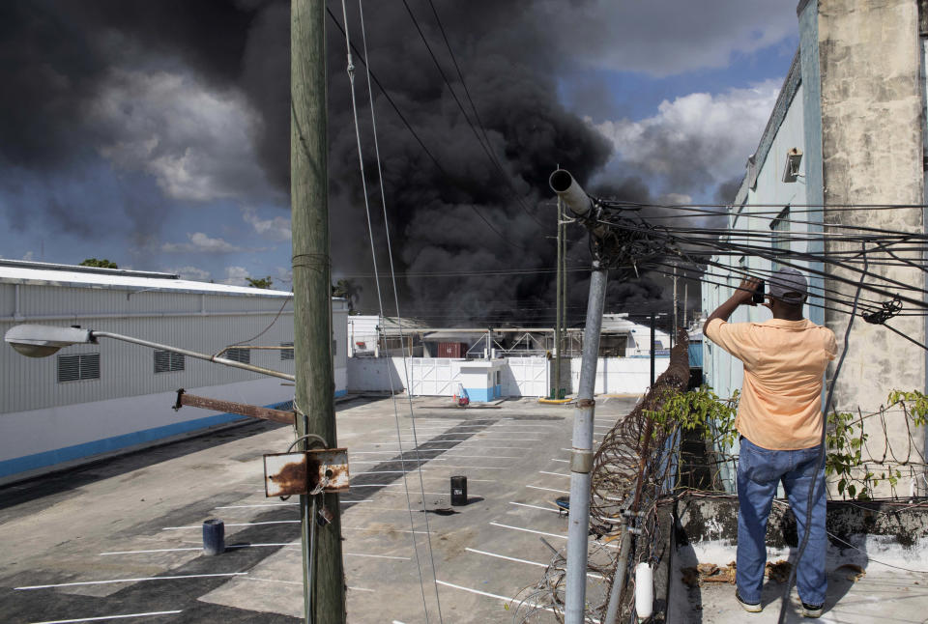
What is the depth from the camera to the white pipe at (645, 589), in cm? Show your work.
Opposite edges: (644, 562), (644, 621)
Physical size parallel to the image plane ≈ 24.5 cm
Size in the image = 621 - 562 = 59 px
Focal length ≈ 620 px
Distance = focal length · physical size / size in the image = 620 · 24.5 / 59 = 257.5 cm
